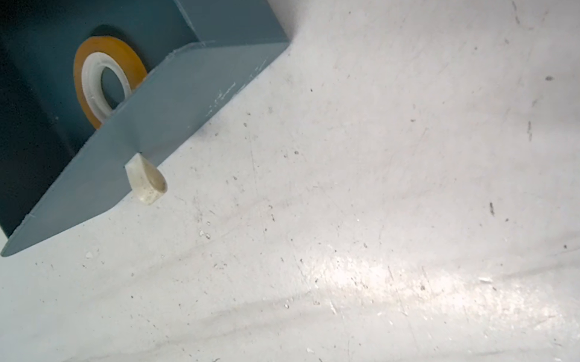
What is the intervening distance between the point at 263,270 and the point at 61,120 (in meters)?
0.169

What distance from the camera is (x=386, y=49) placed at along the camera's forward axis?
0.535 feet

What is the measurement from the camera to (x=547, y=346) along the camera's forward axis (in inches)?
6.17

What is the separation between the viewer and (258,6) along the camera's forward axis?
0.574 feet

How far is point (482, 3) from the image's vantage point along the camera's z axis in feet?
0.461

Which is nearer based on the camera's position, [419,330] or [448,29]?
[448,29]

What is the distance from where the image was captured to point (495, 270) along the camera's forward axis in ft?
0.527

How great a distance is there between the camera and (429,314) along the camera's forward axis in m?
0.182

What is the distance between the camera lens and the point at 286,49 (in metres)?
0.186

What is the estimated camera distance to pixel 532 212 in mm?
148

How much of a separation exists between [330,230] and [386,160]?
1.82 inches

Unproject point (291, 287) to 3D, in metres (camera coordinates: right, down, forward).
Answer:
(0.002, 0.055, 0.223)

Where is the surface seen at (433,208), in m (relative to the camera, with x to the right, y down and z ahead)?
(0.062, 0.011, 0.169)

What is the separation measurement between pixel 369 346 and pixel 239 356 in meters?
0.096

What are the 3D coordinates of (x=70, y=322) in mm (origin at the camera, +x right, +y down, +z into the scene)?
(-185, 114, 366)

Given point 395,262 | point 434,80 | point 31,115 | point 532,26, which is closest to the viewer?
point 532,26

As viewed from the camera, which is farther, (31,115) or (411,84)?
(31,115)

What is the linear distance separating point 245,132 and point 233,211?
44 millimetres

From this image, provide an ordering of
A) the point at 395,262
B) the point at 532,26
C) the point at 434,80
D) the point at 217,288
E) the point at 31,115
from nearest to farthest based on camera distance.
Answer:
the point at 532,26 → the point at 434,80 → the point at 395,262 → the point at 217,288 → the point at 31,115

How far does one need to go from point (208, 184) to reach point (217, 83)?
2.94 inches

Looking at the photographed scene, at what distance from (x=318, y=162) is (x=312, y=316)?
82 mm

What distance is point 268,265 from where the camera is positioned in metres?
0.228

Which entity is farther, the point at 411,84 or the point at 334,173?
the point at 334,173
